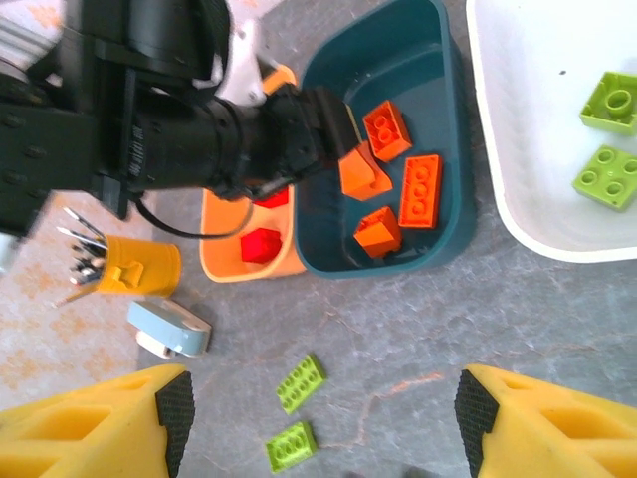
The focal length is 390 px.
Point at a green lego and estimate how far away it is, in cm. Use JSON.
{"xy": [607, 179], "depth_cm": 24.7}
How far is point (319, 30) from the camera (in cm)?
50.4
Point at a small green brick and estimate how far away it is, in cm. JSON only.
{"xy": [293, 445], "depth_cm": 39.9}
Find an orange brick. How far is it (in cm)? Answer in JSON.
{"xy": [423, 169], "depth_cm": 34.8}
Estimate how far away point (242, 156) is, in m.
0.244
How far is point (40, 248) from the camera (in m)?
0.656
